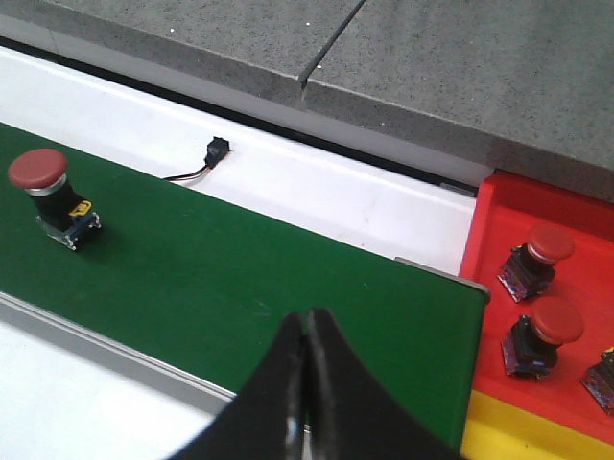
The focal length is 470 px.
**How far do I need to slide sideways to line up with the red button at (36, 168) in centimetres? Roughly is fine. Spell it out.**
Left: eighteen centimetres.

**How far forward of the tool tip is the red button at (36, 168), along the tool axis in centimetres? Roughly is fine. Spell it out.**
Twenty-one centimetres.

